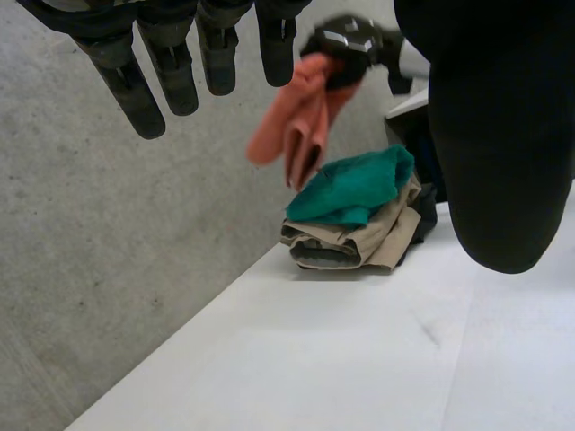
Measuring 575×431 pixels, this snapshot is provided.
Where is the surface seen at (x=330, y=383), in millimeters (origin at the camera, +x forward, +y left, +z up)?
(394, -47, -186)

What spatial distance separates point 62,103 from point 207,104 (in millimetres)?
336

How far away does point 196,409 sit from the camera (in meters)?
0.450

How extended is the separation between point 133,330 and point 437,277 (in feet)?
1.759

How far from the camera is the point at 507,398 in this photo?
29.5 cm

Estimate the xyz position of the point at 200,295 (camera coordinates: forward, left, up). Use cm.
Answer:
(77.3, 19.2, -17.0)

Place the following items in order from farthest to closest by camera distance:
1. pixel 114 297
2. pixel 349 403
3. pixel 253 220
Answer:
pixel 253 220 > pixel 114 297 > pixel 349 403

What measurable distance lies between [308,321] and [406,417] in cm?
23.0

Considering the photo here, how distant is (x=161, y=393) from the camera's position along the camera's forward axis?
0.519 m

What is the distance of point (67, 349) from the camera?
0.566 metres

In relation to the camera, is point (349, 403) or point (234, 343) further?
point (234, 343)

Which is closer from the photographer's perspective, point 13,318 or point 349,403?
point 349,403

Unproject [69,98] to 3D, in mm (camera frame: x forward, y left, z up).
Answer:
(630, 394, 217)

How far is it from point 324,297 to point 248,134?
1.835 feet

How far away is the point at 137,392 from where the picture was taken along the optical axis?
552 mm

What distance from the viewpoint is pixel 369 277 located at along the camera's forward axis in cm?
58.2

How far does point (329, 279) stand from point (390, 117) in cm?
132.6

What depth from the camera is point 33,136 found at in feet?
1.895

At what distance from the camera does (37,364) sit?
1.748 ft

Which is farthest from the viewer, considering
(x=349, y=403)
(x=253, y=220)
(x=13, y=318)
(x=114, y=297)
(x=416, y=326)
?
(x=253, y=220)

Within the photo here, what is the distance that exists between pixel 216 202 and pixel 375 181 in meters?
0.435

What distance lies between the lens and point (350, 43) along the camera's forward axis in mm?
469

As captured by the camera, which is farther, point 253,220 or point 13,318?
point 253,220
